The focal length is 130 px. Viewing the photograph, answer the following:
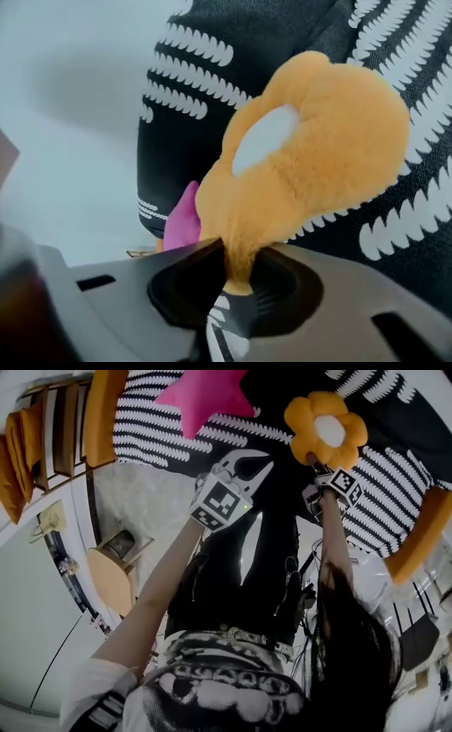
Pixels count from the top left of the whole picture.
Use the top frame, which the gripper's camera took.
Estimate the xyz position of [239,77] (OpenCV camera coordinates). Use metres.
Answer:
(0.027, -0.221, 0.236)

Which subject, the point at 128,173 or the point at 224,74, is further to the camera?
the point at 128,173

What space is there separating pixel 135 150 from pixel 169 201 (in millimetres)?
254

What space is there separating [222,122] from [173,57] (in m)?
0.19

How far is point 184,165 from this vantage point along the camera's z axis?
0.43 meters

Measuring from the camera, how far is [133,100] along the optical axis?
308mm

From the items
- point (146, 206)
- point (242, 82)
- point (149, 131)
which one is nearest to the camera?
point (242, 82)

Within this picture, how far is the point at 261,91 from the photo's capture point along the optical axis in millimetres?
258

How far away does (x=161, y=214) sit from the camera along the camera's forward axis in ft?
2.20

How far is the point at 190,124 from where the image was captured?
32.5 centimetres

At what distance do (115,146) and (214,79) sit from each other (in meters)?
0.42

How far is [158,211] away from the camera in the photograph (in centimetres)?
64.6

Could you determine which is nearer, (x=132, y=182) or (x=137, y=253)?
(x=132, y=182)

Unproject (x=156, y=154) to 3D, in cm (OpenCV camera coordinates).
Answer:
(-22.6, -8.4, 39.8)

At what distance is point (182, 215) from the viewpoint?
0.43 metres

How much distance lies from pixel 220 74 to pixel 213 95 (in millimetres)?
52

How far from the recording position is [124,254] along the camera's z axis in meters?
1.06
